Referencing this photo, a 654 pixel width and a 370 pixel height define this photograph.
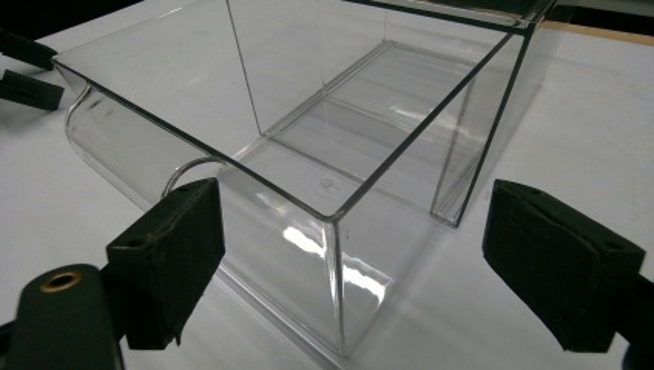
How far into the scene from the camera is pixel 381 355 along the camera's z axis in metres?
0.150

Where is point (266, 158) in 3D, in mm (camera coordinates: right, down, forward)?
(-44, -19, 244)

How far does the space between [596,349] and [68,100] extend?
40.3 cm

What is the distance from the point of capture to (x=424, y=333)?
0.509 feet

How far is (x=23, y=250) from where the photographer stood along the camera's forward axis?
0.657ft

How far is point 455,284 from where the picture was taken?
17.0 cm

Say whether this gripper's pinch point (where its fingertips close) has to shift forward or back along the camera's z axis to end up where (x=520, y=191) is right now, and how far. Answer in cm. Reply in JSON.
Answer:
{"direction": "back", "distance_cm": 2.8}

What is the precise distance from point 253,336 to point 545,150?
222 millimetres

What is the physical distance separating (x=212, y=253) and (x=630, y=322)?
9.1cm

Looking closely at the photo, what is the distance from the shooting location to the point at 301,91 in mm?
252

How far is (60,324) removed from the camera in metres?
0.050

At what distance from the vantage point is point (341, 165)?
0.768ft

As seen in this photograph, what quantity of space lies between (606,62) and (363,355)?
0.341m

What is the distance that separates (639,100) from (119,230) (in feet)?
1.279

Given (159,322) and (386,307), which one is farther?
(386,307)

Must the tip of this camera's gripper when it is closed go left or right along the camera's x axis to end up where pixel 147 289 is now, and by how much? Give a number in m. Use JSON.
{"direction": "left", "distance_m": 0.043}

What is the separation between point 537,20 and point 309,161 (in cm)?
15.7

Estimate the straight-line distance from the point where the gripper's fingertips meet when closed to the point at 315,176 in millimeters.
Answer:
118

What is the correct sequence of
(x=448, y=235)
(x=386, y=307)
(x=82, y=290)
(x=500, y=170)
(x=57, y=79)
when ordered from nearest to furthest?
(x=82, y=290) → (x=386, y=307) → (x=448, y=235) → (x=500, y=170) → (x=57, y=79)

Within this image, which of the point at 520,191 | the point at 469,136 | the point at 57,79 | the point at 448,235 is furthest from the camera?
the point at 57,79

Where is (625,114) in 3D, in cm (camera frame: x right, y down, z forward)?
(22.6, -5.3, 25.1)

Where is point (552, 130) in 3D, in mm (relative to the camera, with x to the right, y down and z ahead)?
(166, -40, 244)

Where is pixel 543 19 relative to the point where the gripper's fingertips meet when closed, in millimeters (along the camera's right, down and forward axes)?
(67, -65, 4)

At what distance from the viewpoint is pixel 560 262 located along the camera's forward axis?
0.232ft

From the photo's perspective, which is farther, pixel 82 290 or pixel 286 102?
pixel 286 102

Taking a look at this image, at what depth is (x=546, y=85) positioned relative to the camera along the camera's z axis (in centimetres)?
28.4

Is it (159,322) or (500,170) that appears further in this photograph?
(500,170)
